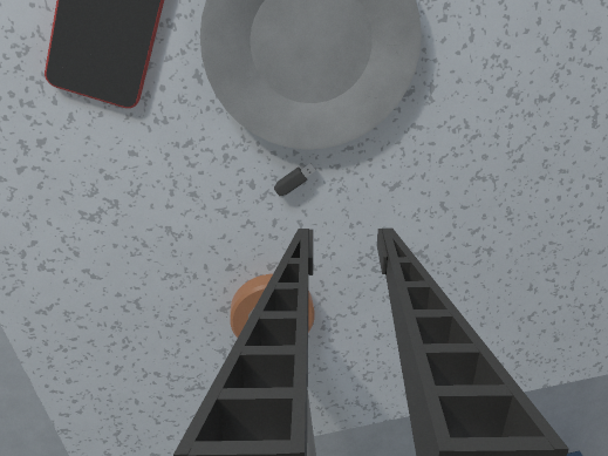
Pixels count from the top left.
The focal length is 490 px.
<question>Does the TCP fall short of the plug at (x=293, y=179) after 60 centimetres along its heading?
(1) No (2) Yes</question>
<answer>1</answer>
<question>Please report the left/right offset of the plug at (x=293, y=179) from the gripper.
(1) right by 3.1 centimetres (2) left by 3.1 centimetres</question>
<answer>2</answer>
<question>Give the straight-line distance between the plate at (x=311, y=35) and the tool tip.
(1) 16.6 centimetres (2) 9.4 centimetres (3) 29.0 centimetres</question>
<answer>3</answer>
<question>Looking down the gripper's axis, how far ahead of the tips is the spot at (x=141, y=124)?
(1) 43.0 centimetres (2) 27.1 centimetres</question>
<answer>2</answer>
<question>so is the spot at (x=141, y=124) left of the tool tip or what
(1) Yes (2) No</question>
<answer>1</answer>
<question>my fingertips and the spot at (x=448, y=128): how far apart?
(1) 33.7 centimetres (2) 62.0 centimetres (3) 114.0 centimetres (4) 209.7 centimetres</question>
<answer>1</answer>
